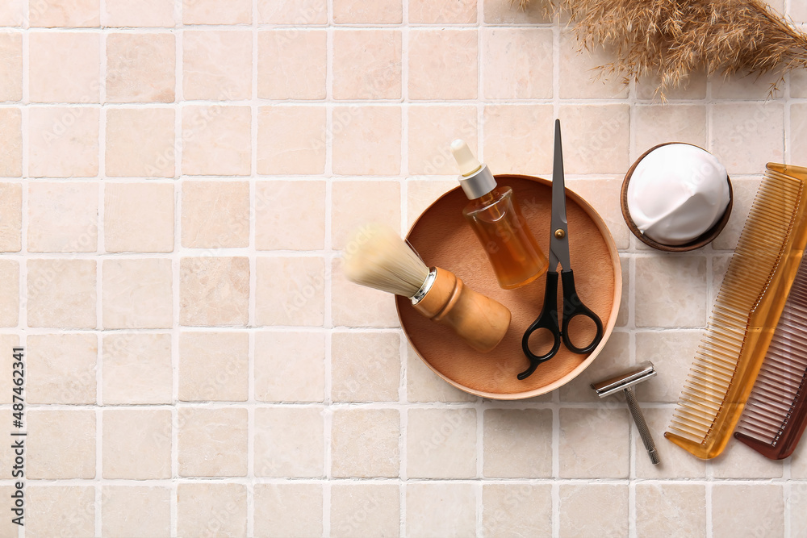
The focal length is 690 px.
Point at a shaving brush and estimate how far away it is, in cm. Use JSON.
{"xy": [424, 286], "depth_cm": 41.9}
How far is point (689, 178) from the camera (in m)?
0.42
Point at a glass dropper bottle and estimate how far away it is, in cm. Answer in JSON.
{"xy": [498, 223], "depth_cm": 42.1}
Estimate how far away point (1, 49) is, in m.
0.48
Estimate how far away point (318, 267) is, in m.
0.47
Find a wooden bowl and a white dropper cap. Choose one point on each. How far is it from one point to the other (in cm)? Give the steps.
Wooden bowl: at (522, 302), depth ~ 45.7 cm
White dropper cap: at (472, 171), depth ~ 41.1 cm
Offset across the image ~ 8.9 cm
Depth offset = 45.7 - 41.1 = 4.6 cm
Total distance = sqrt(offset across the image**2 + depth offset**2) = sqrt(8.9**2 + 4.6**2) = 10.0 cm
